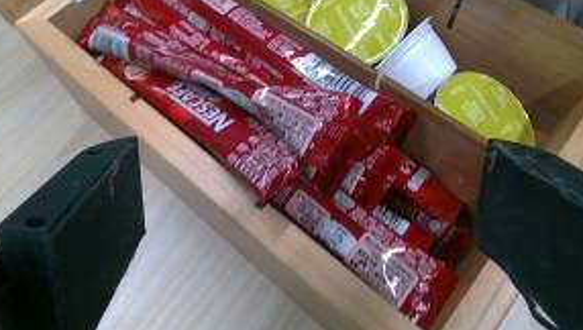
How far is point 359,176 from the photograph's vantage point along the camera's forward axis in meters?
0.18

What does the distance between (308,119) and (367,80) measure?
0.05 m

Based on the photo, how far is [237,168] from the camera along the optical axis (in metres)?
0.15

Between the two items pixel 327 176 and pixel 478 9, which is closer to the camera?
pixel 327 176

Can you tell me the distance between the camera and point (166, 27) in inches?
7.90

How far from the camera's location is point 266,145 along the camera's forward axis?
0.15 metres

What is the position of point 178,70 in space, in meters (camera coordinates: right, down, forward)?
(-0.045, -0.038, 0.172)

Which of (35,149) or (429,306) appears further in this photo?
(35,149)

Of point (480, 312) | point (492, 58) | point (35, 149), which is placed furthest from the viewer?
point (35, 149)

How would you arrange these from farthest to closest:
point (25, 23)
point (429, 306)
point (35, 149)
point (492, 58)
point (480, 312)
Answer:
point (35, 149) → point (492, 58) → point (25, 23) → point (429, 306) → point (480, 312)

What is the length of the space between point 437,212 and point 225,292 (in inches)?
4.14

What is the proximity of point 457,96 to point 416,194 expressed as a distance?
5.1 cm

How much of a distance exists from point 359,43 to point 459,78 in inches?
2.04

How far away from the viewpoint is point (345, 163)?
0.17 meters

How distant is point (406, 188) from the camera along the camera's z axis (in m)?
0.19

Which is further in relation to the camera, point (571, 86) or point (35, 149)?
point (35, 149)

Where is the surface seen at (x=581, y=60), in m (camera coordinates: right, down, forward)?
(0.125, -0.045, 0.192)

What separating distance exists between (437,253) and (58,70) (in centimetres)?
19.2

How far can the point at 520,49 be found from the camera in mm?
209

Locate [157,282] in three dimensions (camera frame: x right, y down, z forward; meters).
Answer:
(-0.066, 0.058, 0.219)

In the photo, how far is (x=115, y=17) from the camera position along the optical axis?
0.20 m

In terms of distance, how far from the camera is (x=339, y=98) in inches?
5.87

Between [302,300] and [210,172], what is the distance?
72mm
